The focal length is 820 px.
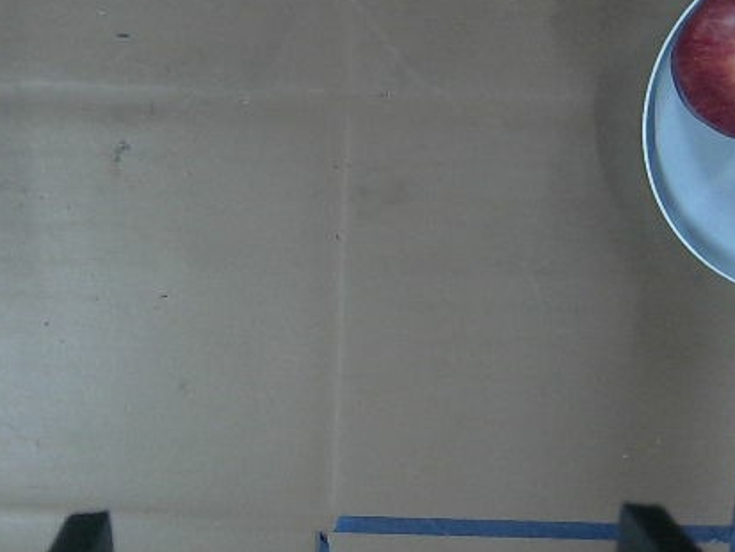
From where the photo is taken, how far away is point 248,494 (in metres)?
0.47

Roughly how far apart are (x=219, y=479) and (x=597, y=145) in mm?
279

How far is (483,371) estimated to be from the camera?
1.536 ft

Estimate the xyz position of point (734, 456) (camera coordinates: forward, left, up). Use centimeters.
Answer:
(48.7, -20.6, -10.1)

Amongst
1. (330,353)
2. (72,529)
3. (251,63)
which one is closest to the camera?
(72,529)

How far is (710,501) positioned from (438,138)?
259 millimetres

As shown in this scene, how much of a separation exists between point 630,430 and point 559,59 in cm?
21.0

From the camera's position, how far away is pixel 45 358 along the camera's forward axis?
45.0 centimetres

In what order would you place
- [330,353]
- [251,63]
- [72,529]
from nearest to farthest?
[72,529] < [251,63] < [330,353]

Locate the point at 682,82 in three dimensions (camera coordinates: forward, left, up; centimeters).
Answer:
(41.0, -15.4, 9.5)

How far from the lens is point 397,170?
44.5 centimetres

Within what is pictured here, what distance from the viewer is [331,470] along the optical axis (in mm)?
473

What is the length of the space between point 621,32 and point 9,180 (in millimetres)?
338

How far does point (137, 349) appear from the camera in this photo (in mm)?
452

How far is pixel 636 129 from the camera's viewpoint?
0.45 meters

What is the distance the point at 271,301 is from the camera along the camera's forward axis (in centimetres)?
45.3

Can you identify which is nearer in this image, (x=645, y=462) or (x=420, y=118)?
(x=420, y=118)

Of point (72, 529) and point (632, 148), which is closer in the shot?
point (72, 529)

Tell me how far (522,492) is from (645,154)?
200mm

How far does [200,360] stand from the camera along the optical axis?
0.46m

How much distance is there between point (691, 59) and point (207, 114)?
24.3 cm

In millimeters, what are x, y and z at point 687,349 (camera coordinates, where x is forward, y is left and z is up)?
(474, -177, -40)

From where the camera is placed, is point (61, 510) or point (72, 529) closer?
point (72, 529)
